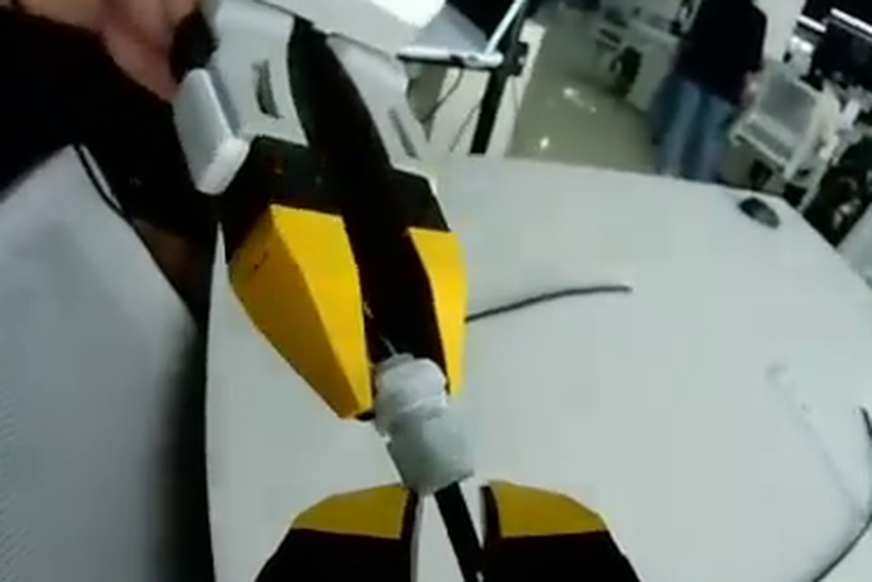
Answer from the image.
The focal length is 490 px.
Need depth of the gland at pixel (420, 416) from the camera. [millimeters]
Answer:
108 mm
